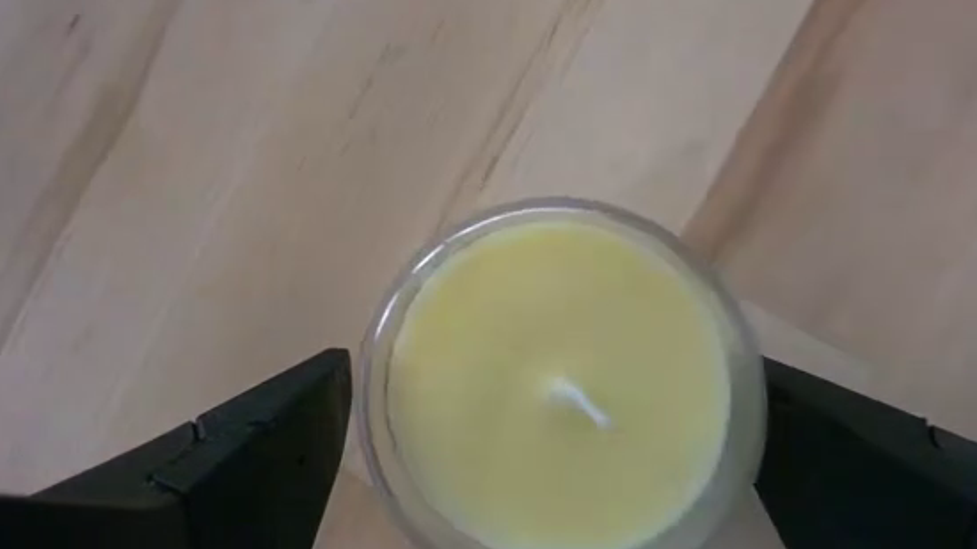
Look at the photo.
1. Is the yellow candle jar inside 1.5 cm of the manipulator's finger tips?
No.
